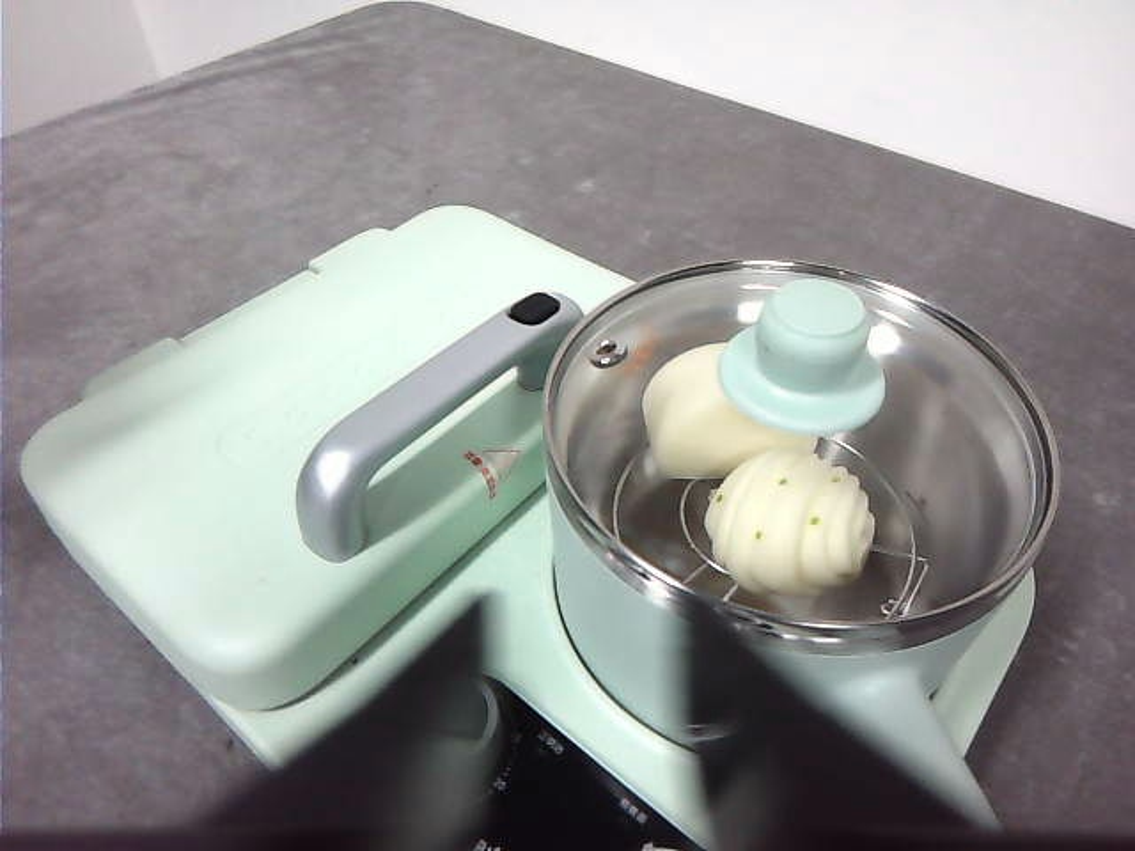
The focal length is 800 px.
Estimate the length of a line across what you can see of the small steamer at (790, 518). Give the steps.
True size ≈ 13.6 cm
Endpoints: (548, 469), (1029, 568)
Size in pixels = √((1029 - 548)² + (568 - 469)²) = 491 px
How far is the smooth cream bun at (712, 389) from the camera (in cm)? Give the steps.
True size ≈ 4.6 cm
Endpoints: (699, 348), (736, 465)
Size in pixels = √((736 - 699)² + (465 - 348)²) = 123 px
Depth = focal length × true size / size in pixels = 800 × 4.6 / 123 = 29.9 cm
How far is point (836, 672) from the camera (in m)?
0.21
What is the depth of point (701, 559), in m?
0.28
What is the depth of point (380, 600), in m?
0.29
